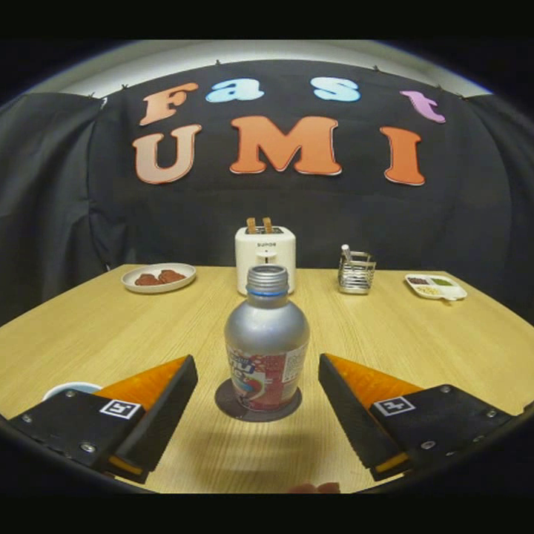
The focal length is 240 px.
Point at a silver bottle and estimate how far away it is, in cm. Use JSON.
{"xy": [267, 341], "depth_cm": 17.2}
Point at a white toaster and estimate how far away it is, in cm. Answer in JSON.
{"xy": [265, 256], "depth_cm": 54.7}
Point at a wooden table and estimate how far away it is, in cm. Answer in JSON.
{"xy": [437, 341], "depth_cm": 31.2}
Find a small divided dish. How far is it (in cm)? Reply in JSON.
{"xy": [435, 285], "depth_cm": 50.7}
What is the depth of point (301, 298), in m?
0.55
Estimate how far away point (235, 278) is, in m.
0.72
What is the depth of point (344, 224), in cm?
74.5
